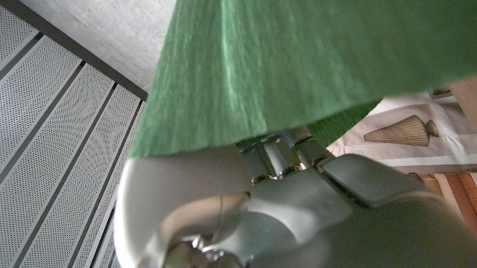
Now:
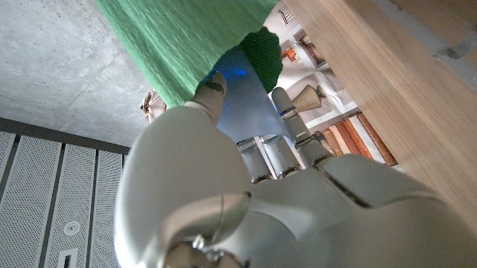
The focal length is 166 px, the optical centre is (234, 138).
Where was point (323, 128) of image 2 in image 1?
[424, 172]
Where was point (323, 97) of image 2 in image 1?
[435, 135]
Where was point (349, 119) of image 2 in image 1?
[470, 174]
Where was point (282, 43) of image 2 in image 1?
hidden
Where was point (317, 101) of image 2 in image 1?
[424, 138]
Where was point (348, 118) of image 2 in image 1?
[469, 173]
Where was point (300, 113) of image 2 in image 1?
[392, 144]
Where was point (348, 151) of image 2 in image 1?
[458, 213]
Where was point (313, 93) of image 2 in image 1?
[419, 127]
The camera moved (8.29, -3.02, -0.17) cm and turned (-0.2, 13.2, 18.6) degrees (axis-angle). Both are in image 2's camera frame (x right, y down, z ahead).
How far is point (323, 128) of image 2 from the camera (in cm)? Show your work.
Match in image 1: (424, 172)
Lens distortion: small
Corrected for the turn = (424, 172) rotated by (0.2, -13.2, -18.6) degrees = (354, 120)
Disparity in x = 354 - 323 = 31 px
Pixels from centre = 354 - 234 = 120 px
Depth = (focal length * move right - pixels from centre * move ahead) / disparity = (166 * 8.29 - 120 * (-0.17)) / 31 = (1376.14 - (-20.4)) / 31 = 1396.54 / 31 = 45.0 cm
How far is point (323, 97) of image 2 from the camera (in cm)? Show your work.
Match in image 1: (435, 135)
Lens distortion: small
Corrected for the turn = (435, 135) rotated by (0.2, -13.2, -18.6) degrees = (352, 89)
Disparity in x = 352 - 323 = 29 px
Pixels from centre = 352 - 234 = 118 px
Depth = (focal length * move right - pixels from centre * move ahead) / disparity = (166 * 8.29 - 118 * (-0.17)) / 29 = (1376.14 - (-20.06)) / 29 = 1396.2 / 29 = 48.1 cm
